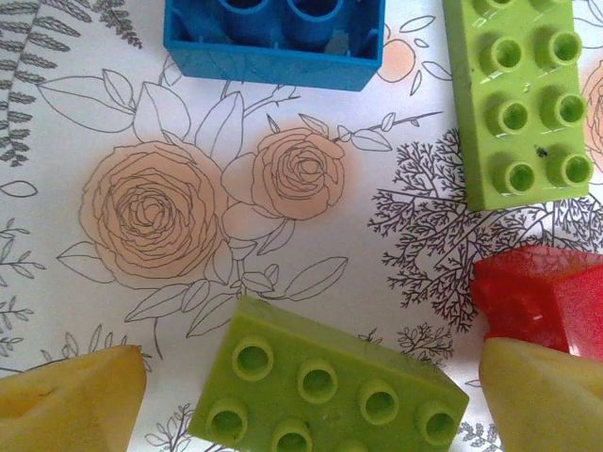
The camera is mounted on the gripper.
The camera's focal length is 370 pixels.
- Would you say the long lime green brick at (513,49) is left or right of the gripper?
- right
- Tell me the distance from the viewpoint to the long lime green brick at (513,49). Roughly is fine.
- 4 inches
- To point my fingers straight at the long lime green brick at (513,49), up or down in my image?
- up
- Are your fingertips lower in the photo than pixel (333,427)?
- no
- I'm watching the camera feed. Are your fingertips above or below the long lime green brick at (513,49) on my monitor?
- below
